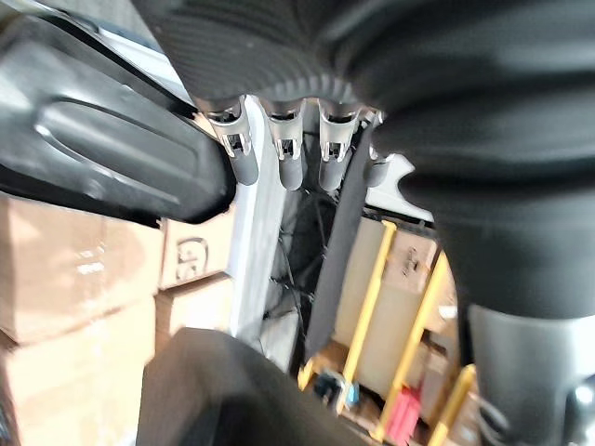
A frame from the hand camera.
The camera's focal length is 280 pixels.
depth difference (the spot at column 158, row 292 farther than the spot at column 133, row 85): 16 cm.
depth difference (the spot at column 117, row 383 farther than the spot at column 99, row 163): 10 cm.
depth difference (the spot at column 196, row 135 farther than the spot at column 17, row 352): 10 cm.
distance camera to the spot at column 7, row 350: 26 cm.
